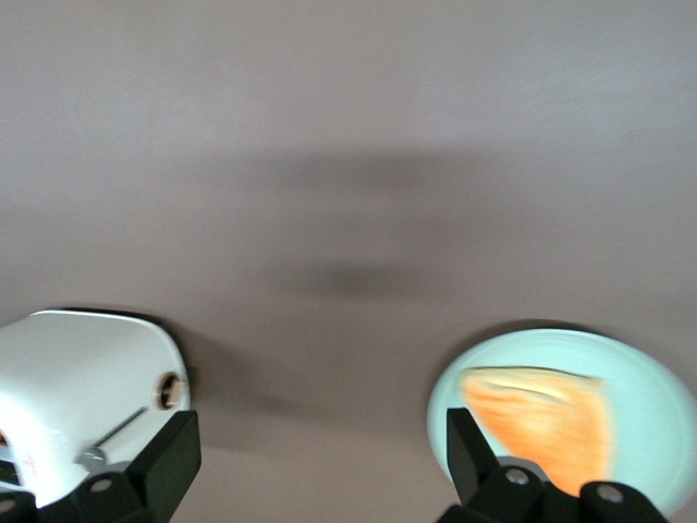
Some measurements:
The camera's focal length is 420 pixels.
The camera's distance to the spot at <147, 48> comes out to 39.0 cm.
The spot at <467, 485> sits 11.2 cm from the camera.
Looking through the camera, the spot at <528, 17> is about 29.7 cm away.
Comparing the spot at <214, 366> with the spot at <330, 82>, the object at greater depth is the spot at <214, 366>.
